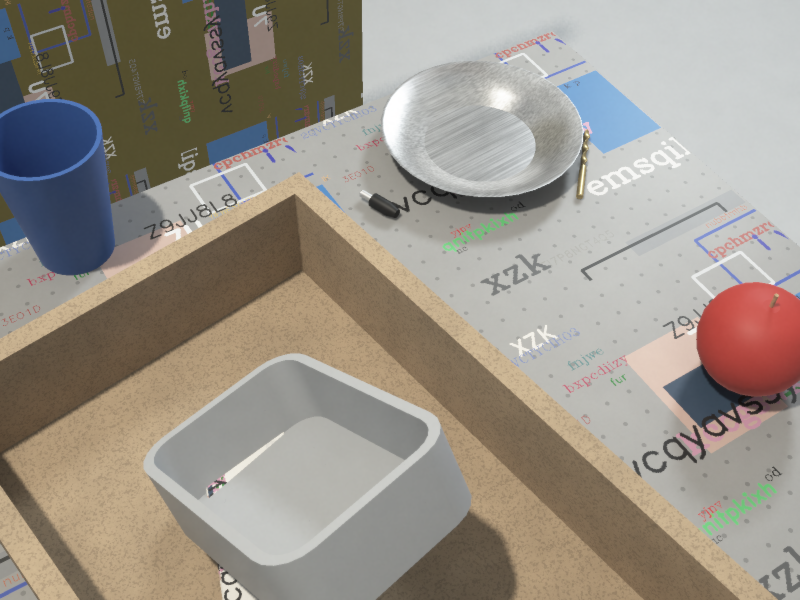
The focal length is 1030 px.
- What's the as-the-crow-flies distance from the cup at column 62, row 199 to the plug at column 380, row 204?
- 0.215 m
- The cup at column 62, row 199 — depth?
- 0.628 m
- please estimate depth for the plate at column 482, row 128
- 0.785 m
